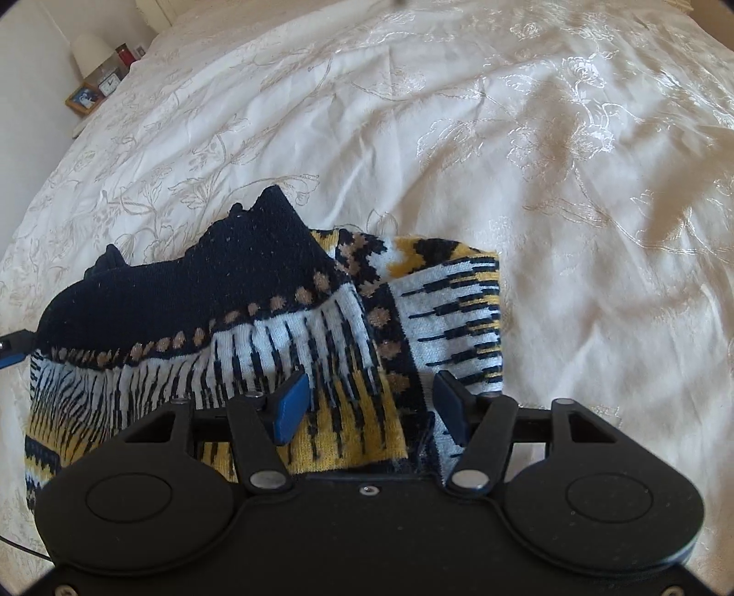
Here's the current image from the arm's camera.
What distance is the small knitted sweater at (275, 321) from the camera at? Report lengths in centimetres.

about 18.6 cm

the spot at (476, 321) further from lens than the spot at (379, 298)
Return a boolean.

false

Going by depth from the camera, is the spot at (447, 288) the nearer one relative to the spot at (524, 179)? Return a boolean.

true

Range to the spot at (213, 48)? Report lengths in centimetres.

about 56.0 cm

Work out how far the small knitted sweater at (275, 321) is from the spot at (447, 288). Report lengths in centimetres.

about 9.6 cm

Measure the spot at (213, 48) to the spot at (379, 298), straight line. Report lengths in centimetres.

about 78.0 cm

